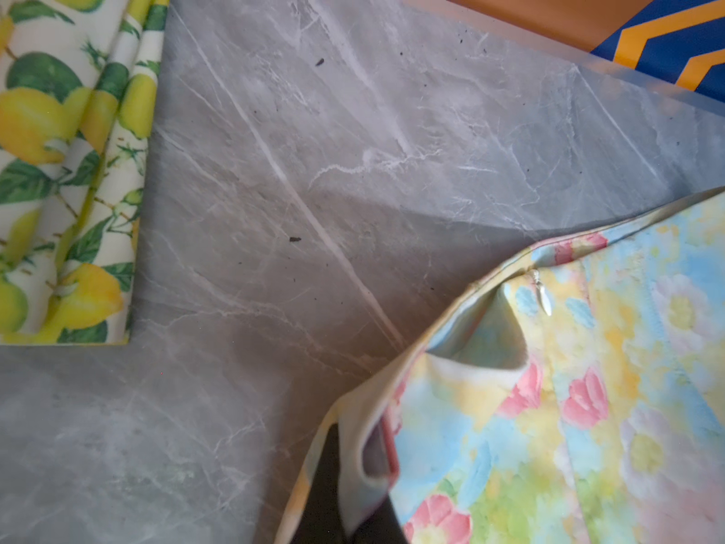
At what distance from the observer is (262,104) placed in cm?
15.3

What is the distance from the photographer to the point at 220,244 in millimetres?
139

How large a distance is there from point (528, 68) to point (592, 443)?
0.232 meters

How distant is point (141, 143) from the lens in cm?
12.1

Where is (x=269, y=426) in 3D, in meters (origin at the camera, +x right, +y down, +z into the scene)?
(-0.042, 0.065, 0.136)

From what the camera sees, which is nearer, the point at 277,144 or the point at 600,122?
the point at 277,144

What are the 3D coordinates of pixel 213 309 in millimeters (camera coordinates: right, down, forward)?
(-67, 16, 134)

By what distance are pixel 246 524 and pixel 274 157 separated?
0.156 meters

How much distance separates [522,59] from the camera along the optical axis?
21.8 centimetres

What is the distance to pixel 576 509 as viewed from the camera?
0.589ft

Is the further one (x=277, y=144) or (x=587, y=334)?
(x=587, y=334)

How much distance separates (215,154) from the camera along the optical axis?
0.470ft

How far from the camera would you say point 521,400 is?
17.8 centimetres

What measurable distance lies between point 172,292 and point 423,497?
0.484 feet

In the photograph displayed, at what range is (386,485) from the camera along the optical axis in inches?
2.71

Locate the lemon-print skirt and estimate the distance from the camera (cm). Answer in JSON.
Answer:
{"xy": [28, 165], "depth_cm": 8.7}

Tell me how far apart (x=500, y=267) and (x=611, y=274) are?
9.7 cm

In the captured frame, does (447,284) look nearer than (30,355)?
No
